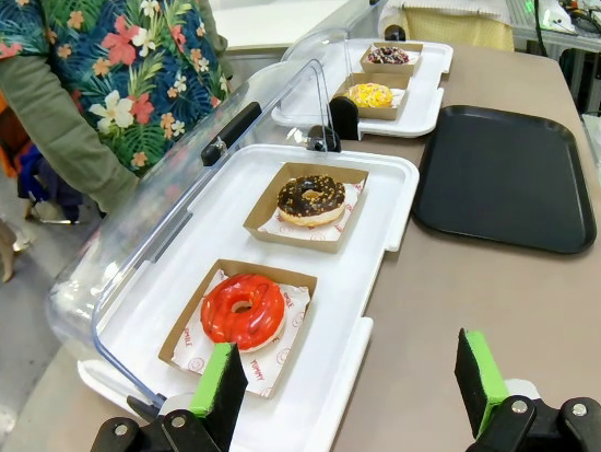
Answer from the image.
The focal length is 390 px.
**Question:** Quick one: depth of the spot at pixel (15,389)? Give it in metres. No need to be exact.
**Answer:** 1.41 metres

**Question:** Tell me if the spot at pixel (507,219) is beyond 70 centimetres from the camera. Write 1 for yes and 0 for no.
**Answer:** 0

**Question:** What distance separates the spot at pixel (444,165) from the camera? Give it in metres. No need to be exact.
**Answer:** 0.58 metres

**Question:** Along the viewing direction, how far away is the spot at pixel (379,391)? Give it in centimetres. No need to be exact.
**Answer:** 35 centimetres

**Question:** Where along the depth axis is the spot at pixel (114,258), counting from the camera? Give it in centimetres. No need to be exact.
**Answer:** 29 centimetres

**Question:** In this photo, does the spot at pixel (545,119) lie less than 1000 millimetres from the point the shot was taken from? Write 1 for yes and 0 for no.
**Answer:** 1

